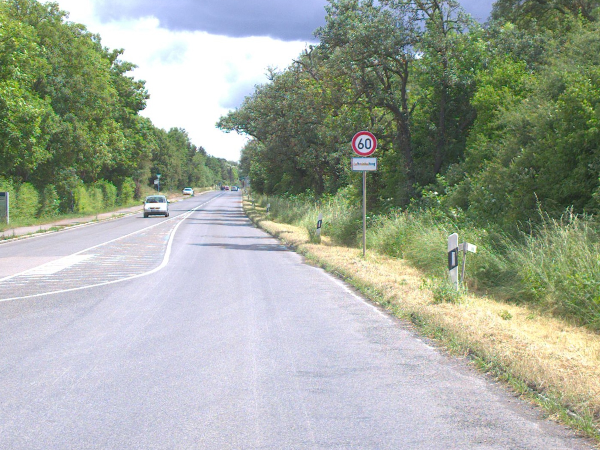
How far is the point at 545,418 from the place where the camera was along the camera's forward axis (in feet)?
34.7

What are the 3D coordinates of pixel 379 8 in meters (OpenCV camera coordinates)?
(2.51, -6.81, 46.51)

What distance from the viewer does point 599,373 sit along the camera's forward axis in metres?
11.7

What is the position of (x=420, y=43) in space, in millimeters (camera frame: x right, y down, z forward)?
(3570, -5340, 43634)

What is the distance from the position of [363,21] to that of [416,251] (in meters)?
12.4

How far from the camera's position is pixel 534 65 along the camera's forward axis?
38368mm

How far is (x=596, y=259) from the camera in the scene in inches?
707

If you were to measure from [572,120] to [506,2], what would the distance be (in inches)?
777

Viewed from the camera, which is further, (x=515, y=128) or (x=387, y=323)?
(x=515, y=128)

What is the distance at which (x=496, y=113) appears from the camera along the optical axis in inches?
1479

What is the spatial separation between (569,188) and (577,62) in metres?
4.89

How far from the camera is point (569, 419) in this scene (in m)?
10.2

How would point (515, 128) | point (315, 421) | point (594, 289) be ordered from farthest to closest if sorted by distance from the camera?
point (515, 128), point (594, 289), point (315, 421)

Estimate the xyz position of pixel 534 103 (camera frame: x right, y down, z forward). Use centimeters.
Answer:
(599, -308, 3762)

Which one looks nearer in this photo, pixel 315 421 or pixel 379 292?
pixel 315 421

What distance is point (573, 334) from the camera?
15.9 metres

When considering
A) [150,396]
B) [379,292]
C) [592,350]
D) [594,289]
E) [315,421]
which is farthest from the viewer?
[379,292]

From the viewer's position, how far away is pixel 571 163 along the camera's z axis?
91.6ft

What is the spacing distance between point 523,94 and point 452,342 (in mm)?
23070

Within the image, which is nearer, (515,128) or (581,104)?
(581,104)

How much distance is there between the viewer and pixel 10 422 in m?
9.90

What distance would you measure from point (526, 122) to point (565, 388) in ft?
77.6

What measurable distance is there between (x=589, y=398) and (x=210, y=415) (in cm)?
267
